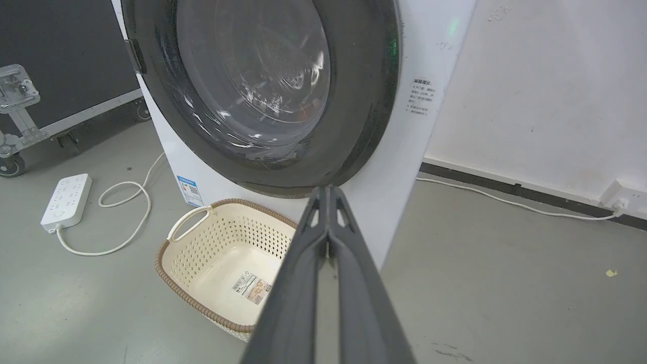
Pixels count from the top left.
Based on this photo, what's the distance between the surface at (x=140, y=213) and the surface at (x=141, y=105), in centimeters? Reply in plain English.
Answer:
About 72.7 centimetres.
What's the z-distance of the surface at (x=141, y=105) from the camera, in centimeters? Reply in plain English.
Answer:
Looks like 120.9 centimetres.
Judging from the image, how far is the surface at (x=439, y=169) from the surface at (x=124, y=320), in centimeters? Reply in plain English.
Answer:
Best guess: 104.9 centimetres.
